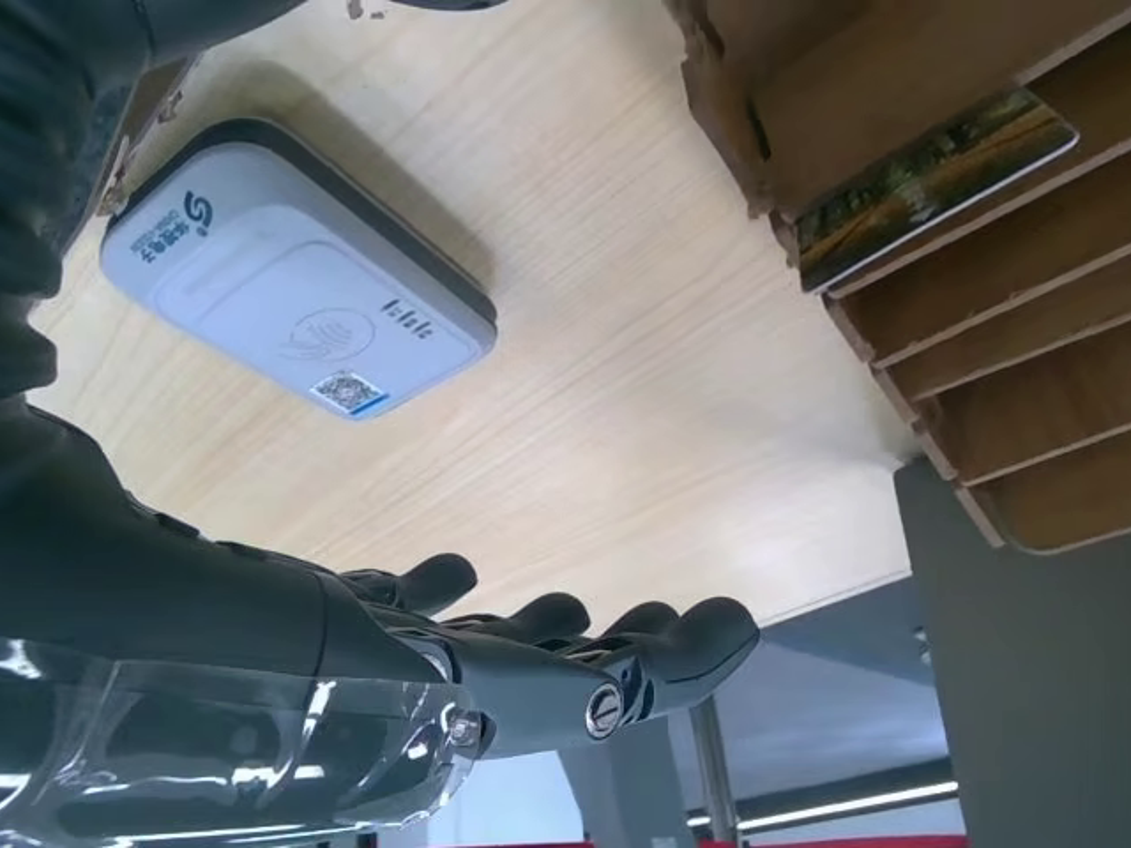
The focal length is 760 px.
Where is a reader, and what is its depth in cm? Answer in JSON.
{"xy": [296, 292], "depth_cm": 26.3}
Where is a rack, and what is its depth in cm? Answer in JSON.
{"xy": [1094, 232], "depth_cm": 17.6}
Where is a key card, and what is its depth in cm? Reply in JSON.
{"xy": [932, 186], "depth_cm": 14.8}
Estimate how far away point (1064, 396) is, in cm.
20.9
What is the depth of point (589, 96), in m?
0.241
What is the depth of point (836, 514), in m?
0.532
